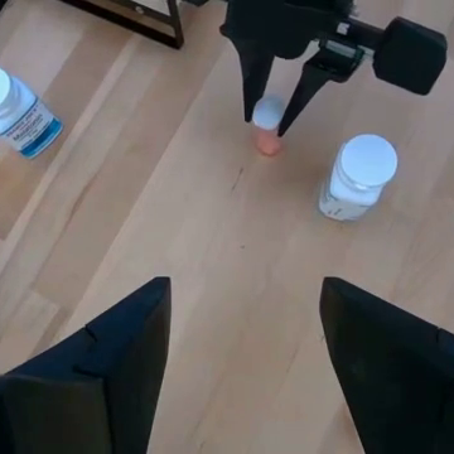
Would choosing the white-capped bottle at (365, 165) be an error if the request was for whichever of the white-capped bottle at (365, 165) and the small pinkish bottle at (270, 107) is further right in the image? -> no
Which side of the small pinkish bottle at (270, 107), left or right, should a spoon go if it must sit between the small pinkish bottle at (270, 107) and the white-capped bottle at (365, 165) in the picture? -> right
